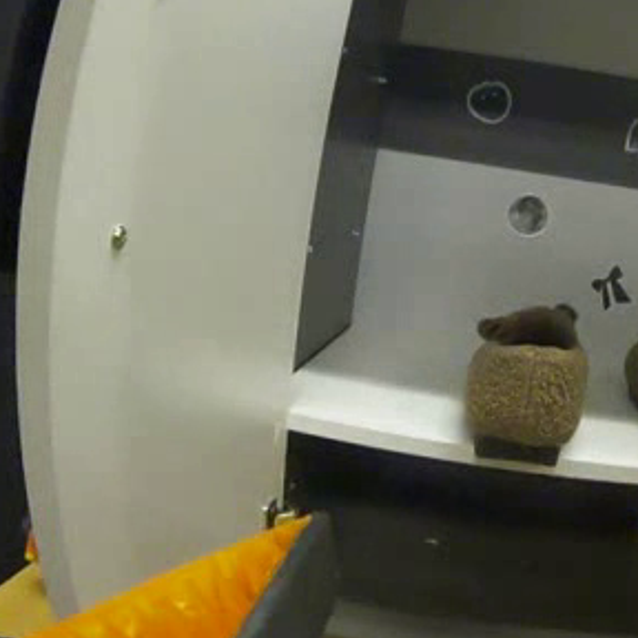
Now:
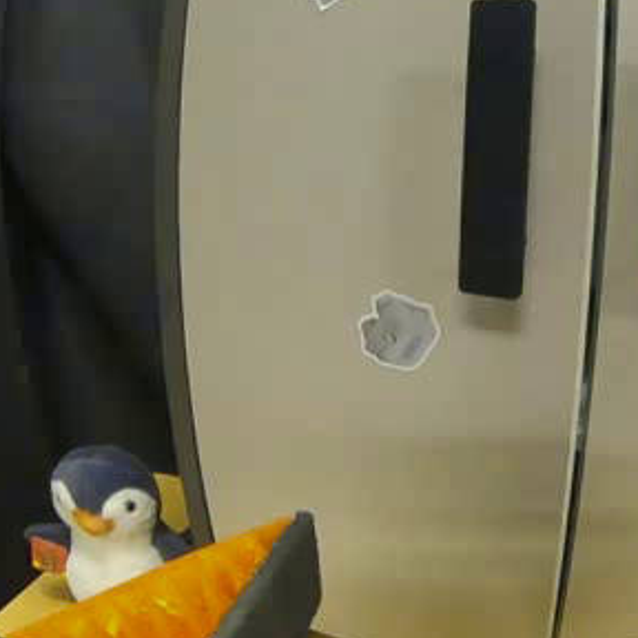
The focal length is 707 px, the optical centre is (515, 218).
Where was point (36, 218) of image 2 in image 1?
hidden
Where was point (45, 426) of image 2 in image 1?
hidden
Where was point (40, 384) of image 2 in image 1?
hidden
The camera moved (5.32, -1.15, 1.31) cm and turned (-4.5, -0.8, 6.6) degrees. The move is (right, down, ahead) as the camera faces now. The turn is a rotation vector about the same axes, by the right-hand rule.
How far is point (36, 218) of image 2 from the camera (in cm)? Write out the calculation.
Match in image 1: hidden, so can't triangulate
Depth ~ 83.6 cm
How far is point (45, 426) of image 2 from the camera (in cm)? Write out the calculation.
Match in image 1: hidden, so can't triangulate
Depth ~ 82.5 cm
